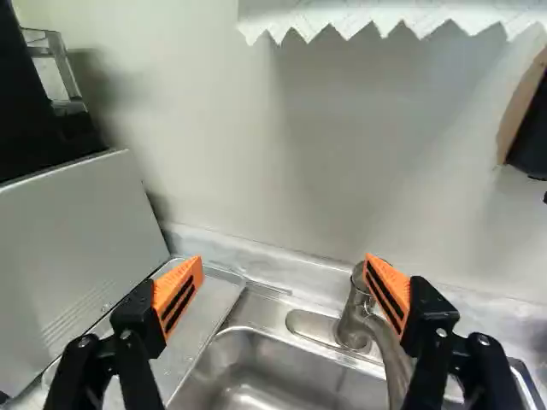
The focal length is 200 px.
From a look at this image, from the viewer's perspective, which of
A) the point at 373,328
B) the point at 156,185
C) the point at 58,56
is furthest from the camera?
the point at 156,185

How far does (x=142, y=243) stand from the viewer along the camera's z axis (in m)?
0.441

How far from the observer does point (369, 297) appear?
0.292 meters

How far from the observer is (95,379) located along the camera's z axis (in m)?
0.097

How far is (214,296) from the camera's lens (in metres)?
0.451

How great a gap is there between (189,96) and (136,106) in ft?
0.454

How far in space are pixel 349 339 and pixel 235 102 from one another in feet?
1.472

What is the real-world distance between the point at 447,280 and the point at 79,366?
0.491m

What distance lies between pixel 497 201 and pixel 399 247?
0.151 metres

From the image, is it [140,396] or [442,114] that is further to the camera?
[442,114]

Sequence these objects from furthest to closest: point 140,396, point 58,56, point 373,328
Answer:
1. point 58,56
2. point 373,328
3. point 140,396

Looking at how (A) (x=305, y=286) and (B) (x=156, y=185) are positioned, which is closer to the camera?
(A) (x=305, y=286)

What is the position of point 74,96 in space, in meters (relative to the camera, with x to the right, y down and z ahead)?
(-0.344, -0.199, 0.321)

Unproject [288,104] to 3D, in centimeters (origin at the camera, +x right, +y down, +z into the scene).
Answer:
(1.0, -17.2, 31.2)

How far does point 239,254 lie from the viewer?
0.484 metres

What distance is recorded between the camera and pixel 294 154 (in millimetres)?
347

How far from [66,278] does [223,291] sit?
26.9cm

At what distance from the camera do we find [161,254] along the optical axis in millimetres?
498

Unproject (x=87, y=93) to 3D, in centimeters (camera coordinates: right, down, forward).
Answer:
(-42.7, -26.8, 42.6)

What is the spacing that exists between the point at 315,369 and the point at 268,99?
0.478 meters

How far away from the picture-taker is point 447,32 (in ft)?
0.715

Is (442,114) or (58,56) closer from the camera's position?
(442,114)

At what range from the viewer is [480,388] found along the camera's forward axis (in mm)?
83
